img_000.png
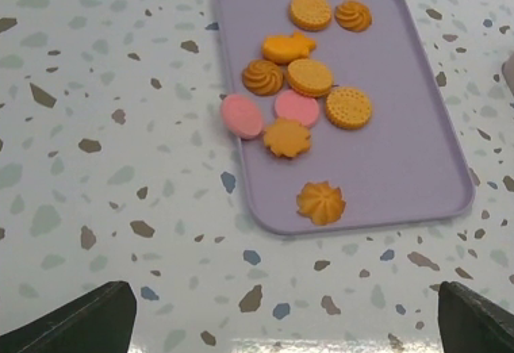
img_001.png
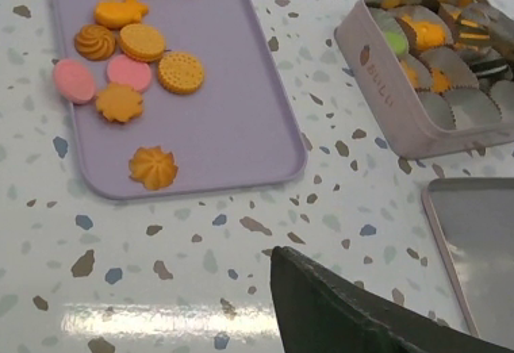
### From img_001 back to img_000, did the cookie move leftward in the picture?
no

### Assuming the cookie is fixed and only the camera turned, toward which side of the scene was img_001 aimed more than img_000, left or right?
right

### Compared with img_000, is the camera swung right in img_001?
yes

